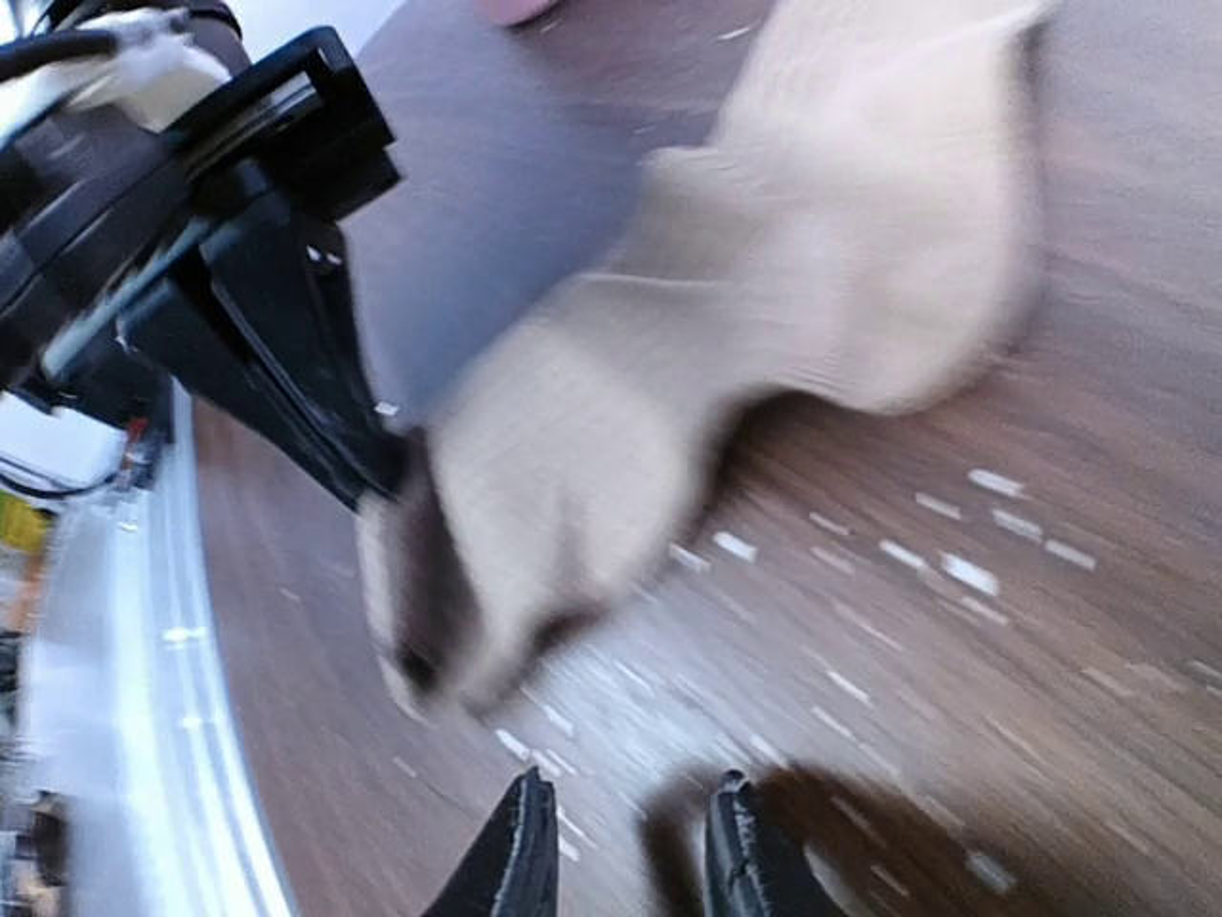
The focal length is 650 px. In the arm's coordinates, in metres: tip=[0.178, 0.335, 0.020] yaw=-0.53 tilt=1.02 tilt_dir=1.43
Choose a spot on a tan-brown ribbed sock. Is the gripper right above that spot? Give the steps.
Tan-brown ribbed sock: pixel (829, 253)
Spot straight below the gripper: (674, 797)
Error right in the picture ≈ 0.045 m
Error up in the picture ≈ 0.097 m
Picture right, in the arm's axes = (cos(yaw), sin(yaw)) = (cos(-0.53), sin(-0.53)) = (0.863, -0.506)
Picture up, in the arm's axes = (-sin(yaw), cos(yaw)) = (0.506, 0.863)
Move = error right × picture right + error up × picture up = 0.045 × (0.863, -0.506) + 0.097 × (0.506, 0.863) = (0.088, 0.061) m
New position = tip + move = (0.178, 0.335) + (0.088, 0.061) = (0.266, 0.396) m
Length of the move = √(0.088² + 0.061²) = 0.107 m
Lined up (within 0.02 m)? 0.107 ≥ 0.02, so no
